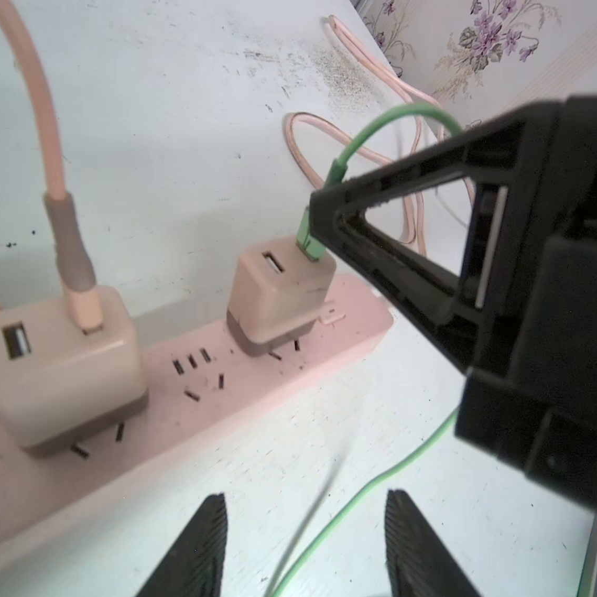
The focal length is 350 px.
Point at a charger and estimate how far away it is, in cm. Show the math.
Location: (282, 282)
Endpoints: (254, 355), (295, 239)
Size in pixels = √((295 − 254)² + (355 − 239)²) = 123 px
Physical size ≈ 5.8 cm
Depth = focal length × physical size ÷ size in pixels = 350 × 5.8 ÷ 123 = 16.5 cm
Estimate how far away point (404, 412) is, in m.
0.275
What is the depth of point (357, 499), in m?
0.224
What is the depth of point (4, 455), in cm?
12.2
